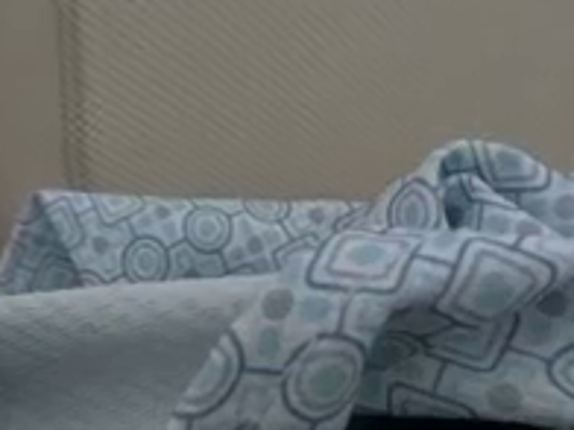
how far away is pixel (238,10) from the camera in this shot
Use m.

0.182 metres.

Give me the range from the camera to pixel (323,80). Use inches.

7.9 inches.

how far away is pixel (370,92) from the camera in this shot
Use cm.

20.8 centimetres.

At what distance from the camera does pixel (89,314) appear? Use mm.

95 millimetres.

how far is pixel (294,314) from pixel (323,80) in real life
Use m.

0.129 metres.

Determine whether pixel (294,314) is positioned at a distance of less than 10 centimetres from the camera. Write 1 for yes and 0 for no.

1

